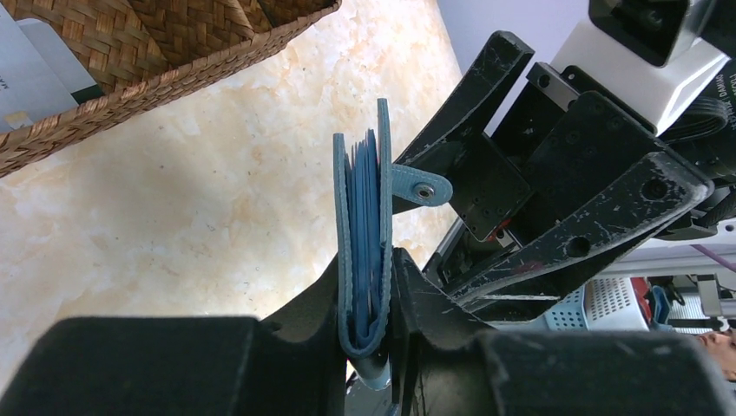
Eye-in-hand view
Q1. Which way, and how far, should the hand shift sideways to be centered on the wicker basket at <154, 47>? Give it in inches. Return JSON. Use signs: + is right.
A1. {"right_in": -5.7}

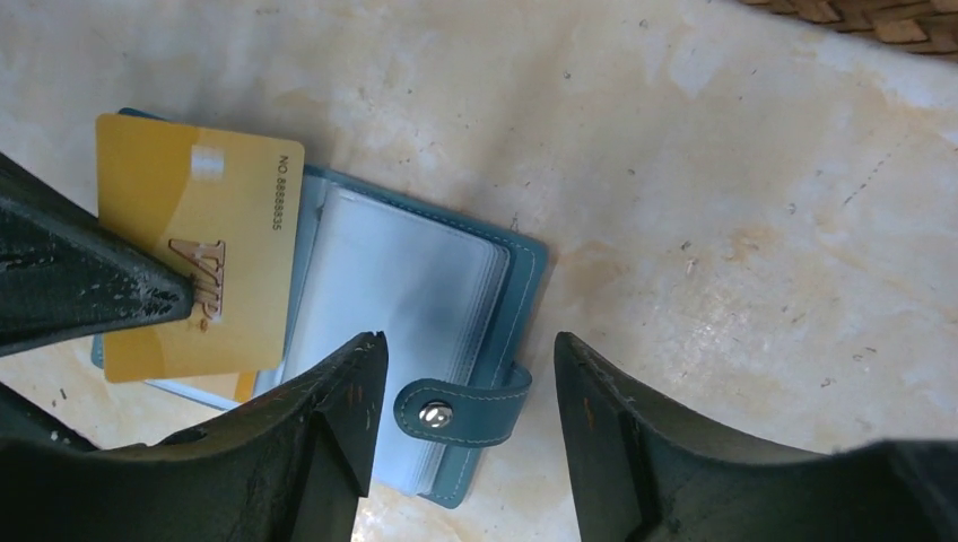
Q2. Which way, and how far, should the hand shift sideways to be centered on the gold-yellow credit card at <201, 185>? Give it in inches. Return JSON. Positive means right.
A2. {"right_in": -3.2}

